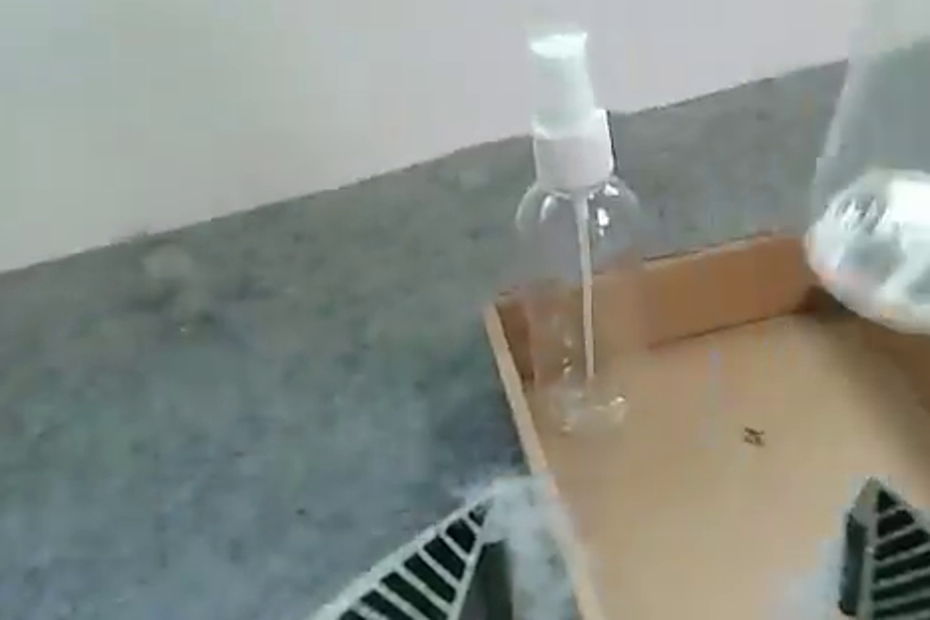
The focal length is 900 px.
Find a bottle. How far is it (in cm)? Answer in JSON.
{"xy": [582, 230], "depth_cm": 26.7}
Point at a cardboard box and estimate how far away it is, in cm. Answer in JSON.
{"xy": [771, 399], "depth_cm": 33.0}
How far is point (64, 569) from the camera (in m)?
0.30
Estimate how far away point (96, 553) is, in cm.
30.4
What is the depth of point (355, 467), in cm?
32.2
